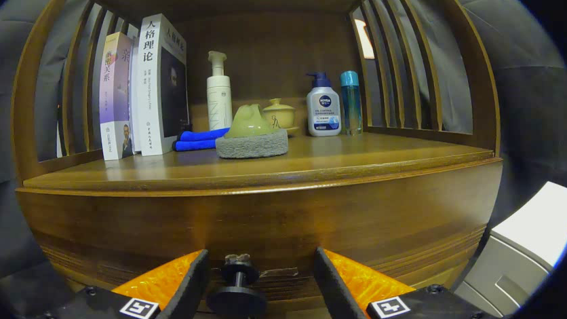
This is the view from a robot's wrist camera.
**From the teal bottle at (350, 102), how far is the point at (200, 62) (centimetres)? Roughly is fine. Leave out the unit.**
34

**From the blue cloth at (199, 137), how far is the small lidded pot at (279, 114) (centimetres)? Roughly is fine. Leave out the unit.**
15

**From the grey sponge at (251, 146), how far is the drawer at (260, 221) (centimetres)? Roughly is fine. Leave out the unit.**
9

